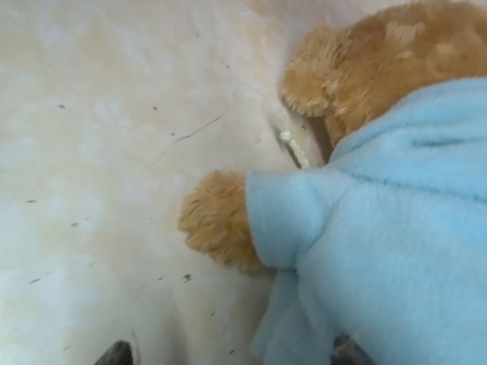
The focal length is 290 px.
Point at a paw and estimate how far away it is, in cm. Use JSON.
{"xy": [212, 215], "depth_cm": 15.6}
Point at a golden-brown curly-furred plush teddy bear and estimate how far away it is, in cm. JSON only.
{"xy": [424, 43], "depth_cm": 13.7}
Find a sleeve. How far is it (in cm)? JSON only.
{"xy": [296, 220], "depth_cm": 11.0}
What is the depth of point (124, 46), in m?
0.172
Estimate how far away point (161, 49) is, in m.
0.181
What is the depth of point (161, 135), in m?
0.167
